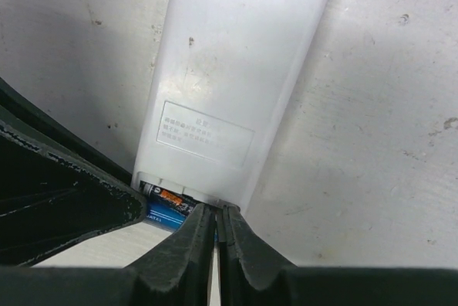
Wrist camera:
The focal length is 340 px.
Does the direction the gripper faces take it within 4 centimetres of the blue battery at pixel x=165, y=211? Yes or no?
yes
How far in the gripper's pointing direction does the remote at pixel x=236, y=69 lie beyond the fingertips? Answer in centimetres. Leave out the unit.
2.6
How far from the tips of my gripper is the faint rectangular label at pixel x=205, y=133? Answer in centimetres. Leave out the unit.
3.6
